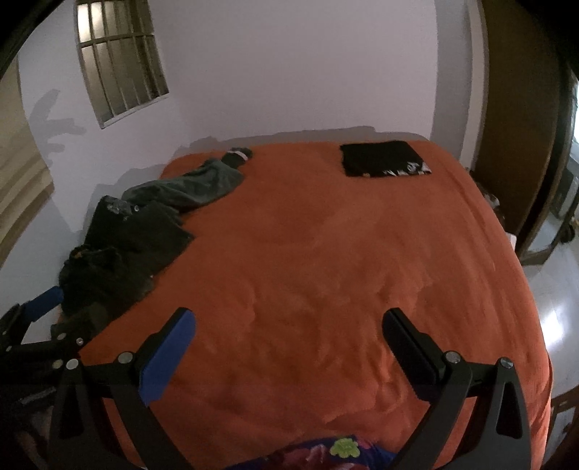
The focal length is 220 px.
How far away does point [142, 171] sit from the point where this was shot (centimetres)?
Its depth is about 91.3 cm.

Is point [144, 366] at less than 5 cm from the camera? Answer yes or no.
No

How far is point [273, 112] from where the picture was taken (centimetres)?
The depth is 107.7 cm.

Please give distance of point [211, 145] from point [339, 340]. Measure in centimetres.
133.3 cm

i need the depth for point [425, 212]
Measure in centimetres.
Depth: 55.3 cm.

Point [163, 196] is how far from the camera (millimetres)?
640 mm or so.

